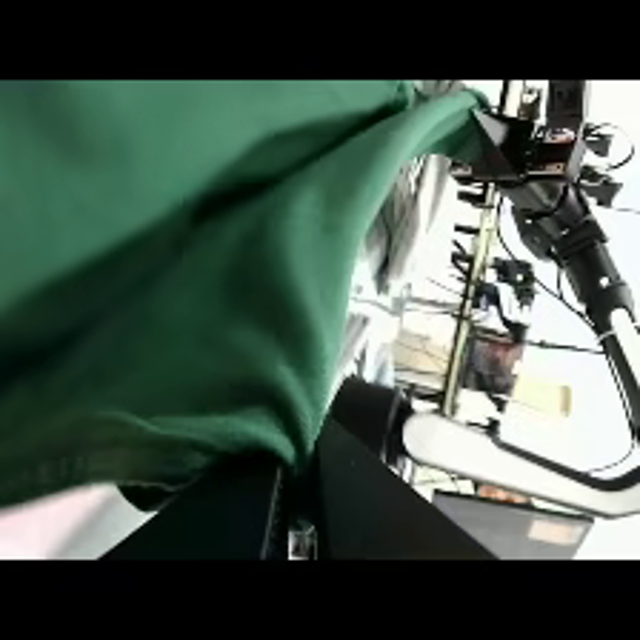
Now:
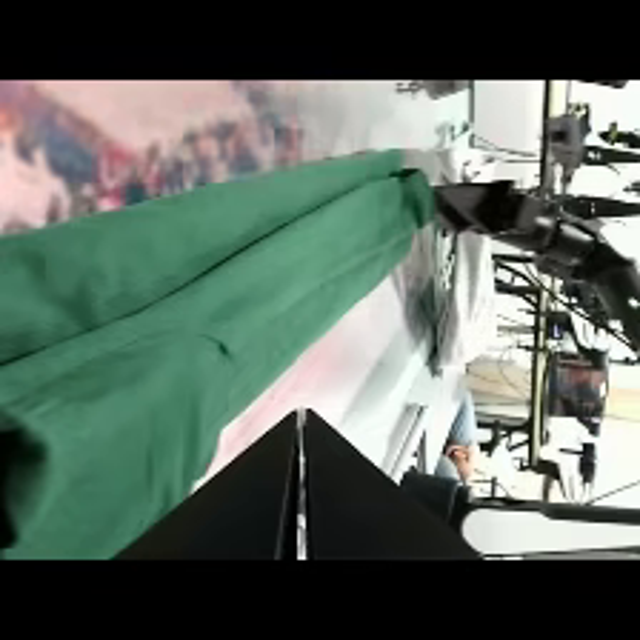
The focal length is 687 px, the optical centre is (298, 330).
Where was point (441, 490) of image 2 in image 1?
[383, 397]
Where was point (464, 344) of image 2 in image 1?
[417, 258]
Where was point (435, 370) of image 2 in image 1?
[382, 286]
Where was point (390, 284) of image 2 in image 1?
hidden
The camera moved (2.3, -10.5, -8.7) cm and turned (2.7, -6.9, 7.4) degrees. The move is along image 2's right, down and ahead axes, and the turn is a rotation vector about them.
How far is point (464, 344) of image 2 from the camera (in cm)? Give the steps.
Match in image 1: (417, 258)
Lens distortion: small
With the camera's turn undone = (417, 258) rotated by (-2.7, 6.9, -7.4) degrees = (495, 269)
Shift in y = 269 - 344 = -75 px
Pixels from centre = 269 - 330 = -61 px
Depth = (focal length × move down - pixels from centre × move ahead) / shift = (687 × (-10.5) - (-61) × (-8.7)) / (-75) = (-7213.5 - 530.7) / (-75) = -7744.2 / (-75) = 103.3 cm
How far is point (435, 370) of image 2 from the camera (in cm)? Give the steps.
Match in image 1: (382, 286)
Lens distortion: small
With the camera's turn undone = (382, 286) rotated by (-2.7, 6.9, -7.4) degrees = (463, 302)
Shift in y = 302 - 370 = -68 px
Pixels from centre = 302 - 330 = -28 px
Depth = (focal length × move down - pixels from centre × move ahead) / shift = (687 × (-10.5) - (-28) × (-8.7)) / (-68) = (-7213.5 - 243.6) / (-68) = -7457.1 / (-68) = 109.7 cm
